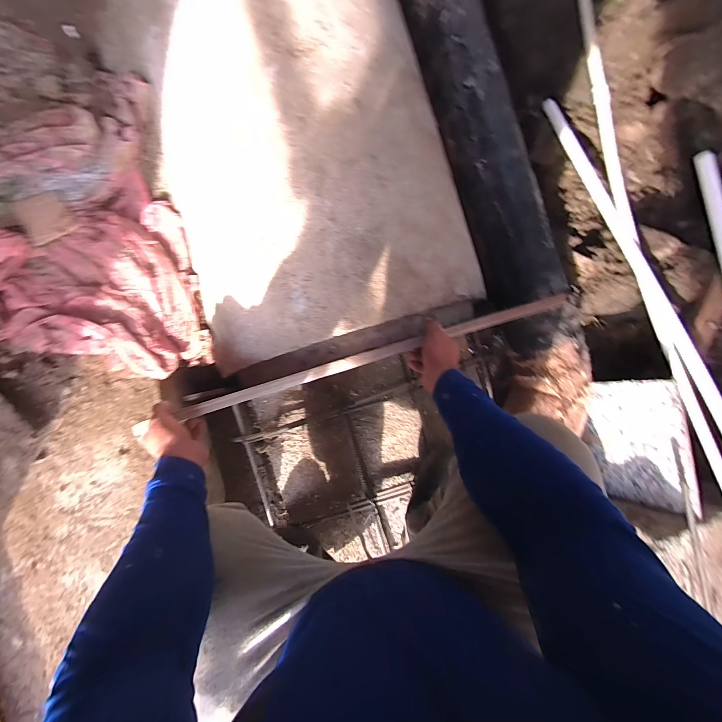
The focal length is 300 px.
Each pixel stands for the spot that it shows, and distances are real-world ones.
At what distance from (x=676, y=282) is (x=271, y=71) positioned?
1.04 metres

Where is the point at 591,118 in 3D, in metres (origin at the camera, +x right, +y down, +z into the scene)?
(0.622, -0.654, 0.817)

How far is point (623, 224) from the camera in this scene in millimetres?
765

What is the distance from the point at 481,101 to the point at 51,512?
123.2 centimetres

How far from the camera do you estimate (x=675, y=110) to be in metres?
0.78

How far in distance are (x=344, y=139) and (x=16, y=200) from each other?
0.64 meters

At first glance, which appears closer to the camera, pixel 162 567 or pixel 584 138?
pixel 162 567

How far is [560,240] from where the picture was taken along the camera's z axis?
87.1cm

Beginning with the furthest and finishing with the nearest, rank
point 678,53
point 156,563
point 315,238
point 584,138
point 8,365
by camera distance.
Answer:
point 584,138 > point 678,53 > point 8,365 > point 315,238 > point 156,563

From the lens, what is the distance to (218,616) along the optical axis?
0.38 m

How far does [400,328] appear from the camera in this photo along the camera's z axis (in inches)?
22.59

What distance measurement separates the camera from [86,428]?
1.992ft

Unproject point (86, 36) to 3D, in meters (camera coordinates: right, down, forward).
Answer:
(-0.571, -0.676, 0.632)

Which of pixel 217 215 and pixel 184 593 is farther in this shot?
pixel 217 215

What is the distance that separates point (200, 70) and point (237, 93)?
76 millimetres

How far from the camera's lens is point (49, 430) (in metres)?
0.59

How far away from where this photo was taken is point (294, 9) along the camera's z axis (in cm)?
51.9

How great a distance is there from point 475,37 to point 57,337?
3.598 feet

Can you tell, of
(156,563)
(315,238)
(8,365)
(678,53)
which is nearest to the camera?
(156,563)

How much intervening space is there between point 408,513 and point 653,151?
1.18 metres

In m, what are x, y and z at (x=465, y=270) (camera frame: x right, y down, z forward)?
(0.218, -0.190, 0.636)

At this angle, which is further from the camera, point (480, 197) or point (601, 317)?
point (601, 317)

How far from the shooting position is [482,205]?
29.55 inches
